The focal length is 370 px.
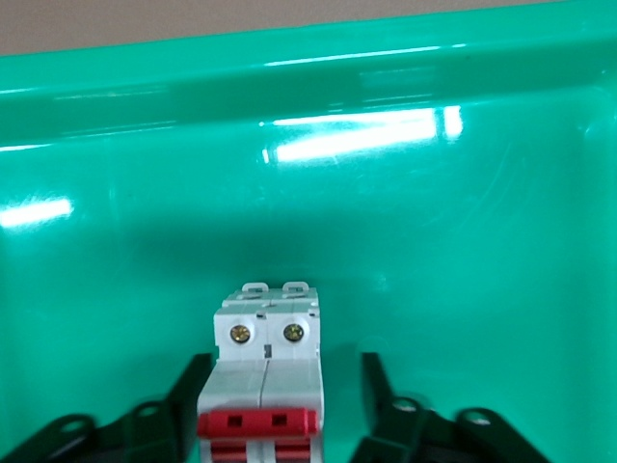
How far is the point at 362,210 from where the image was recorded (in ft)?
0.533

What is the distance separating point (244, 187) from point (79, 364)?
0.365 ft

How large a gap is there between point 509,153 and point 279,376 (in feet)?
0.432

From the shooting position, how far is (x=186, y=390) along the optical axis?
127 mm

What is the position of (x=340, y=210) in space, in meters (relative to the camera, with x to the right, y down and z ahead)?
(0.013, -0.010, 0.162)

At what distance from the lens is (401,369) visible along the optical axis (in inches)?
6.71

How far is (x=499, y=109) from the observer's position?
0.519 feet

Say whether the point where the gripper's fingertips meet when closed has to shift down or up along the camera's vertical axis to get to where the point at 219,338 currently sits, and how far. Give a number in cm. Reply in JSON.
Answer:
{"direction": "up", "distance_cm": 2.4}

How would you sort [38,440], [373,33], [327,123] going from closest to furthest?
[38,440], [373,33], [327,123]

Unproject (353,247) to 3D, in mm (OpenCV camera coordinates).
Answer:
(19, 6, 164)

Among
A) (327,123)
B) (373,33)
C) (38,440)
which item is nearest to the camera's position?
(38,440)

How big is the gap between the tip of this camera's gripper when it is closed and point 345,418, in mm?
39

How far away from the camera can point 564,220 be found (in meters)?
0.163

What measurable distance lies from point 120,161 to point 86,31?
5.4cm

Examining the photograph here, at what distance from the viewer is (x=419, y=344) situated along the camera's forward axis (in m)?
0.169

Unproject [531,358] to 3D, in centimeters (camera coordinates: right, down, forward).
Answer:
(10.2, 5.8, 17.0)

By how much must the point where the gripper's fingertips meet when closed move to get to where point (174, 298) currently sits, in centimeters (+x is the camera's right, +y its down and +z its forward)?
(-5.0, -3.1, 0.2)

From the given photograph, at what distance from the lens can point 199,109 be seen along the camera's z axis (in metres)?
0.148

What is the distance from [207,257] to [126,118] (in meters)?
0.065

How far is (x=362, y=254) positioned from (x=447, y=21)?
0.306ft

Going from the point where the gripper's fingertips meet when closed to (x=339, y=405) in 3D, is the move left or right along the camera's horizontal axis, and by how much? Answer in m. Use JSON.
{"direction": "right", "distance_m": 0.024}

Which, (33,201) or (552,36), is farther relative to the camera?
(33,201)

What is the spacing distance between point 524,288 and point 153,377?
0.569 feet

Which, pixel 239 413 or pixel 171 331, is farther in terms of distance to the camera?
pixel 171 331

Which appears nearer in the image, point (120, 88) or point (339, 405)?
point (120, 88)

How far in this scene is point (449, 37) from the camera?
0.421 feet

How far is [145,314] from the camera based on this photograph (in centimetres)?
16.7
